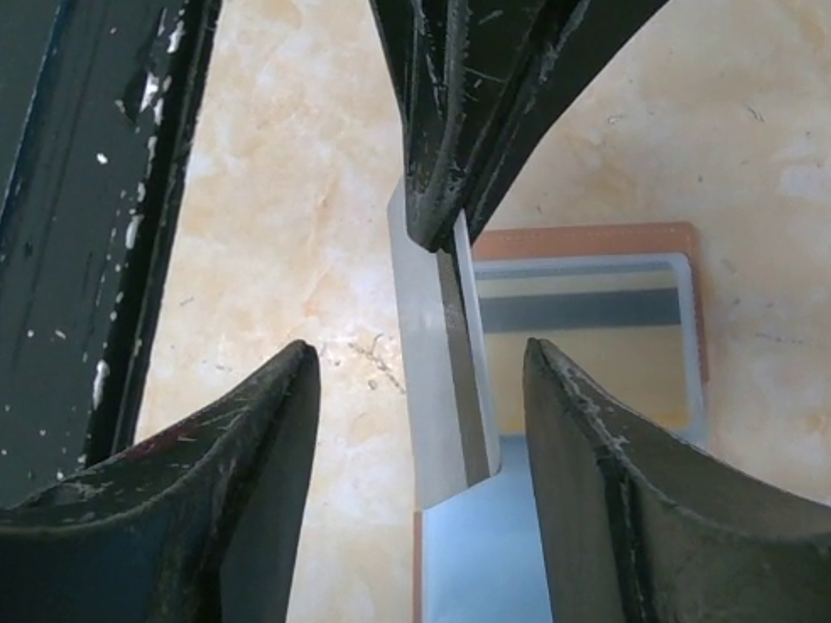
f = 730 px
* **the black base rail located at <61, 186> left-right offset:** 0.161 metres to the left.
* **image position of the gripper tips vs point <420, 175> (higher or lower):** Lower.
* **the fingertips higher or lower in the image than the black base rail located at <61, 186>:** Lower.
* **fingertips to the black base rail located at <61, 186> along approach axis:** 0.149 metres.
